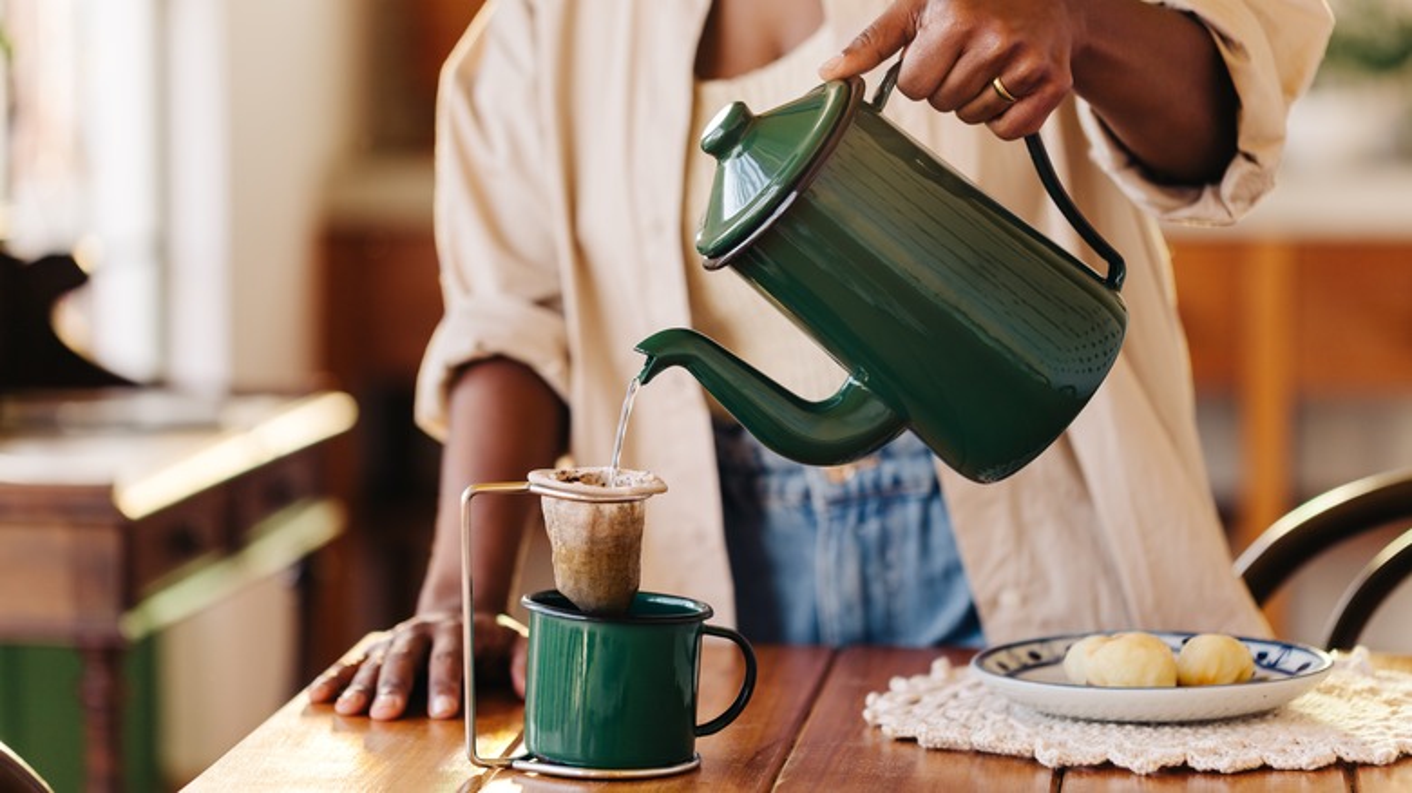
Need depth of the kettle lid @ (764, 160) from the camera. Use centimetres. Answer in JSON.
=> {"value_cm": 148.9}
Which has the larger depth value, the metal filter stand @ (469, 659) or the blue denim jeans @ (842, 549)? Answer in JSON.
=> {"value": "blue denim jeans"}
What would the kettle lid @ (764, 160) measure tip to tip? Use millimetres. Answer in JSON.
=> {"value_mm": 116}
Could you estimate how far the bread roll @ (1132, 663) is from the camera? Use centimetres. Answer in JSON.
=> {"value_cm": 164.5}
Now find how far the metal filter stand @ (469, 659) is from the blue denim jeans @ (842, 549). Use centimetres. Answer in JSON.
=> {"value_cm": 44.6}
